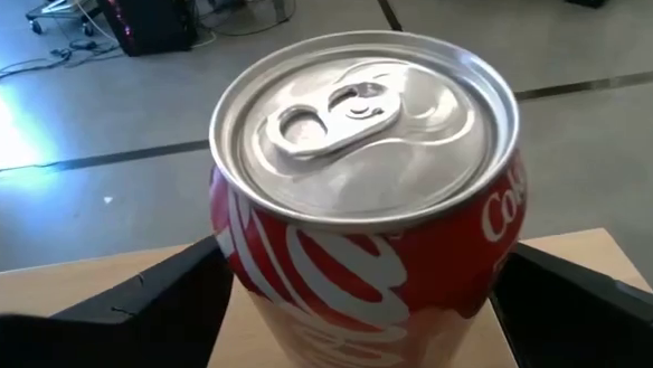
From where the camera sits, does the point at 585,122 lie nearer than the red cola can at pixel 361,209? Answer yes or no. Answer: No
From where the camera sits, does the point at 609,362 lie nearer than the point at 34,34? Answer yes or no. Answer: Yes
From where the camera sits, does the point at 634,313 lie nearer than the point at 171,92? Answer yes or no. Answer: Yes
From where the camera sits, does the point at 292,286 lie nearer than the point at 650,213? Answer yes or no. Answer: Yes
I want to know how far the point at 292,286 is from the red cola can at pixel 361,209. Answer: 0.9 inches
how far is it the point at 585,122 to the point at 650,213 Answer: 21.5 inches
